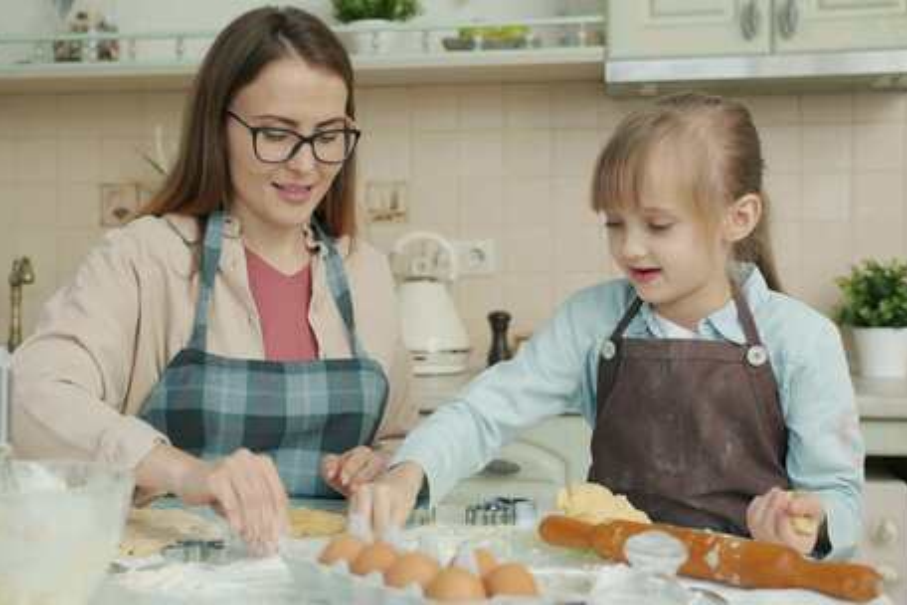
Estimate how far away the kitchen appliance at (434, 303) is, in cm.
251.6
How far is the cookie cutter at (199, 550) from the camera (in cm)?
101.2
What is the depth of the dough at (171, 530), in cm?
112.3
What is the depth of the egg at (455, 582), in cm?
78.4
